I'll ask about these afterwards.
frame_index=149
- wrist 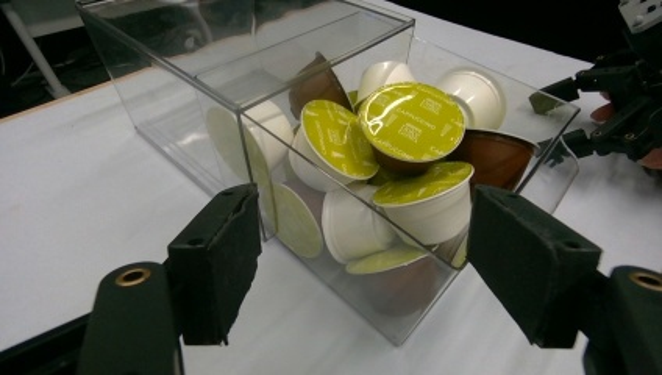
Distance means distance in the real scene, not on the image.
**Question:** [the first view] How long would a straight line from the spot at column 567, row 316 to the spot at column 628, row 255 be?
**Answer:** Just about 11.3 in.

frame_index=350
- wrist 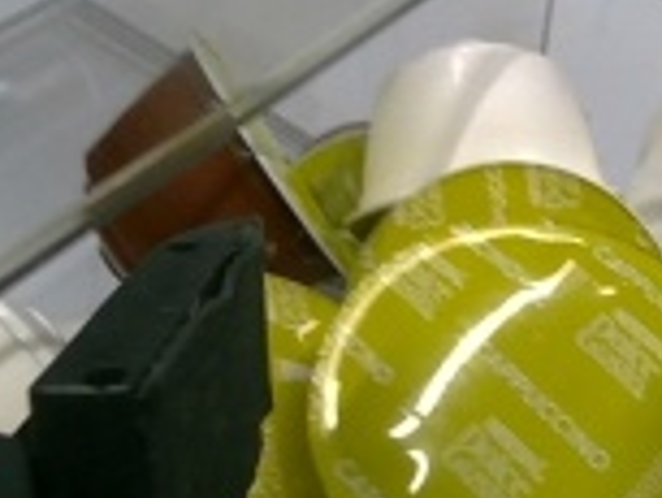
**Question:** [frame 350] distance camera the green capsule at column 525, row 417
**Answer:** Close to 4.1 in.

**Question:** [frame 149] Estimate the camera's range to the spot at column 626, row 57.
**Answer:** I'd estimate 12.9 in.

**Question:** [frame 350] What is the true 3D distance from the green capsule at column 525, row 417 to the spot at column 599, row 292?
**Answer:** Looks like 0.7 in.

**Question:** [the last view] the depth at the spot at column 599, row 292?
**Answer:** The spot at column 599, row 292 sits about 4.3 in away.

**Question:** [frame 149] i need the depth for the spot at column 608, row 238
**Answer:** About 11.4 in.

